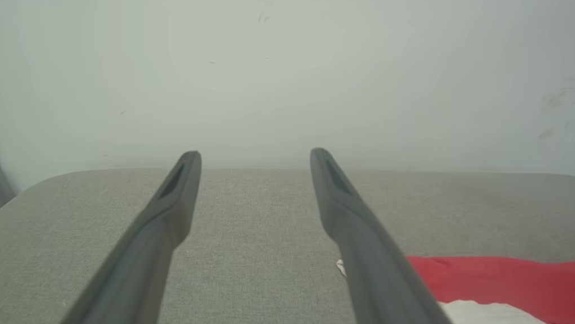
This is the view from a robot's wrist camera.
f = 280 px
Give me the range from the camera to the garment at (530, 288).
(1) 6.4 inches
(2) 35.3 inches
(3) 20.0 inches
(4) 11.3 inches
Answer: (4) 11.3 inches
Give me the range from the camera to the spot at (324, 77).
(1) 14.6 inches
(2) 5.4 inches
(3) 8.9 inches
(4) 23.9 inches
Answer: (4) 23.9 inches
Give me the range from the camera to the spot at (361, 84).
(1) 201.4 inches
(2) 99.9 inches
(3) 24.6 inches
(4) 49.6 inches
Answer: (3) 24.6 inches
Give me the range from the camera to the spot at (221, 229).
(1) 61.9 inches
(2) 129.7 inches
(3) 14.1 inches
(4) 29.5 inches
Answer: (3) 14.1 inches
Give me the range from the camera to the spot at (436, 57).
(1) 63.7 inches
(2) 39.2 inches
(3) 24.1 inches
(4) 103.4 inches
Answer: (3) 24.1 inches
